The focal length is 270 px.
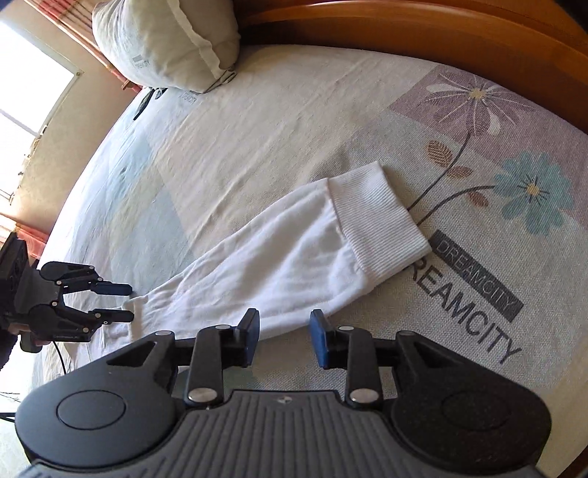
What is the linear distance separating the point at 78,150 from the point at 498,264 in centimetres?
264.5

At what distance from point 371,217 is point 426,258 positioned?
0.149ft

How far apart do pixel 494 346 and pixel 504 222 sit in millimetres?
75

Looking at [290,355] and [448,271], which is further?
[290,355]

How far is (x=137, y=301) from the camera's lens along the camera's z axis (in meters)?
0.307

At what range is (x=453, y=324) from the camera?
13.0 cm

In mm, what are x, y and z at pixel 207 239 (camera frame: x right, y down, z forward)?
(-81, -14, 277)

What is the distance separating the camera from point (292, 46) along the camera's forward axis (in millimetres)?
367

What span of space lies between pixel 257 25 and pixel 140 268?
18.71 inches

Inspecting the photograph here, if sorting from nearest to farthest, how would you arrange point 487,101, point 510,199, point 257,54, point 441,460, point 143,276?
point 441,460 < point 510,199 < point 487,101 < point 143,276 < point 257,54

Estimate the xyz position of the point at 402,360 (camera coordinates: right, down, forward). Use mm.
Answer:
(37, 33, 75)

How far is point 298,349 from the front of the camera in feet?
0.588

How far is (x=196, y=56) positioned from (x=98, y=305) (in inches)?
18.65

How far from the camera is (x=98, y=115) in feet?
5.468

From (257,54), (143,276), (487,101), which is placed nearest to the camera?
(487,101)

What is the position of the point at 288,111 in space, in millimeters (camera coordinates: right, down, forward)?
(4, -162, 284)

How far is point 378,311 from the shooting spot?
0.158m

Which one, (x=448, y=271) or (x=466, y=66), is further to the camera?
(x=466, y=66)

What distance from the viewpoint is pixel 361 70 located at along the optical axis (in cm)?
25.3

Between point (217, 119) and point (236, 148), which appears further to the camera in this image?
point (217, 119)

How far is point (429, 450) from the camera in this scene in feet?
0.113

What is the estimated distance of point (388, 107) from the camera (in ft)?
0.696

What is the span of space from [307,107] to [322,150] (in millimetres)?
77
